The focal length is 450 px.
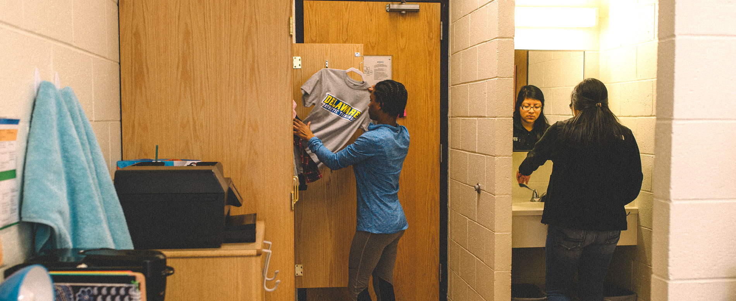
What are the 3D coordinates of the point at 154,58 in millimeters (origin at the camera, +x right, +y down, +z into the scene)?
(-791, -342, 1677)

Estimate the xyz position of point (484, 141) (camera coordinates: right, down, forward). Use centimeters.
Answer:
(59, -5, 231)

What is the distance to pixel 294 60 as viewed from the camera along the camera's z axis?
2584 mm

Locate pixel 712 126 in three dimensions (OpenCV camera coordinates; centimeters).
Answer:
(93, -6, 122)

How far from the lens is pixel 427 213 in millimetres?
2988

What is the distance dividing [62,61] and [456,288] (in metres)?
2.40

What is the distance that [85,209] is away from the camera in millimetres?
1066

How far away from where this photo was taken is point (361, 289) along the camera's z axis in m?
2.41

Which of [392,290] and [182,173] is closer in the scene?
[182,173]

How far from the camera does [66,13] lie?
1227mm

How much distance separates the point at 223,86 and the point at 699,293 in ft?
5.45

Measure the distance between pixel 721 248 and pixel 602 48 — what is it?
1.96 metres

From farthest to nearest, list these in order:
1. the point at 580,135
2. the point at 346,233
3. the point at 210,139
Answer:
the point at 346,233, the point at 580,135, the point at 210,139

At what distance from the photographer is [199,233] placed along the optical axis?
138 centimetres

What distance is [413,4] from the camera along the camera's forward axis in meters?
2.91

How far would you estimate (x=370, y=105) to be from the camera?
2373 millimetres

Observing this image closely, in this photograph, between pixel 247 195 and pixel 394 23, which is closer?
pixel 247 195

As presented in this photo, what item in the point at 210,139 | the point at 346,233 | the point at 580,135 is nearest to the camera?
the point at 210,139

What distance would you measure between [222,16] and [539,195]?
2.19 m

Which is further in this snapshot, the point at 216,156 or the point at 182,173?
the point at 216,156

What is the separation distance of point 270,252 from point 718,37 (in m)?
1.56

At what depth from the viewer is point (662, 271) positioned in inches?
49.8

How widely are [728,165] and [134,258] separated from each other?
1.49 m
